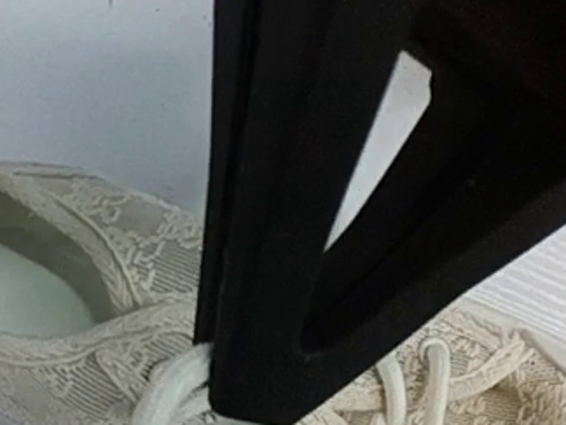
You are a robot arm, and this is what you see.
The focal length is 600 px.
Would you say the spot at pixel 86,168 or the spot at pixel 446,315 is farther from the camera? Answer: The spot at pixel 86,168
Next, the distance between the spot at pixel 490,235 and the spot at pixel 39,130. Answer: 20.2 cm
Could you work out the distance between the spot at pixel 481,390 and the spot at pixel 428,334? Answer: 2.1 cm
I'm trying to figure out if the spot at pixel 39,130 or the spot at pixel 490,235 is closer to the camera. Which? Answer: The spot at pixel 490,235
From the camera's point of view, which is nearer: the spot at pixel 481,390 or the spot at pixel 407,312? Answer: The spot at pixel 407,312
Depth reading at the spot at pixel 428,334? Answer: 15.1 cm
